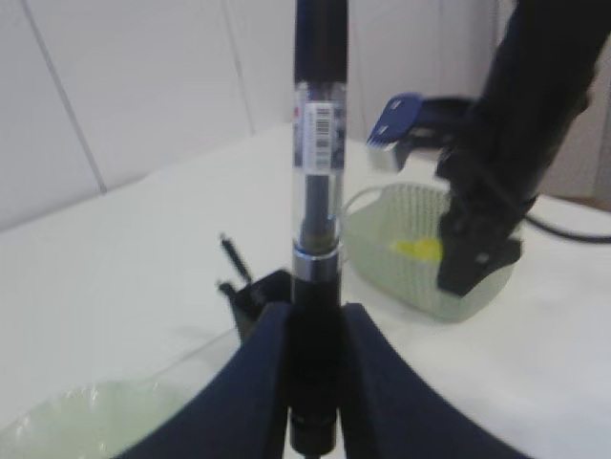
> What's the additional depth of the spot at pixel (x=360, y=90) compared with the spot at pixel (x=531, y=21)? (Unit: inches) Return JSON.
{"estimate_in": 46.2}
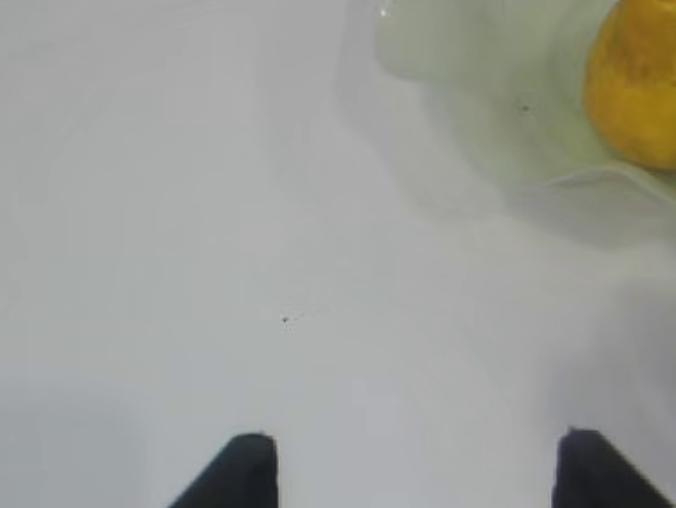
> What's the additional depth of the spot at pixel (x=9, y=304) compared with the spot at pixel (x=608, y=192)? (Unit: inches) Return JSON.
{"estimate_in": 2.1}
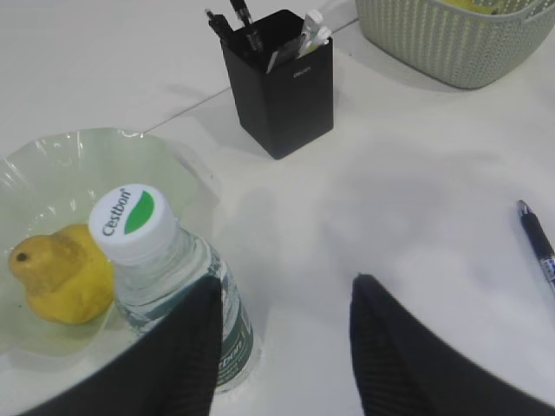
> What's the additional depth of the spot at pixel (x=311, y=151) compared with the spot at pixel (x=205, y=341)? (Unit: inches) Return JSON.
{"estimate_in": 13.2}
